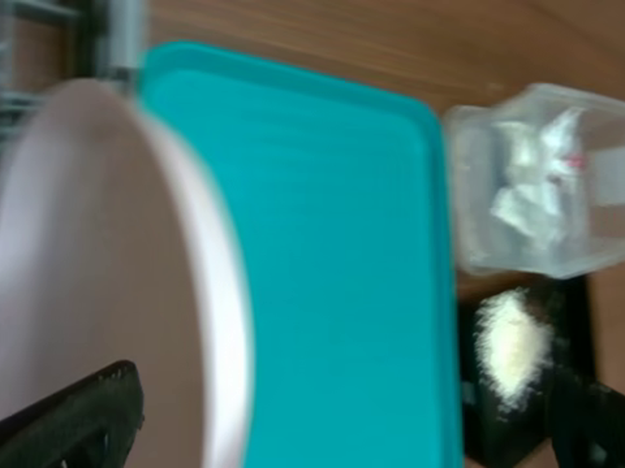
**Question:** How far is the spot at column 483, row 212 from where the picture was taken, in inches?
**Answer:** 18.4 inches

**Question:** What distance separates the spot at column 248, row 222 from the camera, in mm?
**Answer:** 316 millimetres

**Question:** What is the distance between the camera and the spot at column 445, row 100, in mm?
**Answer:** 457 millimetres

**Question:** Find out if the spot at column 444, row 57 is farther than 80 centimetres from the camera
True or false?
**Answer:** false

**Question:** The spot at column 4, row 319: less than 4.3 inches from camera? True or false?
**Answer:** false

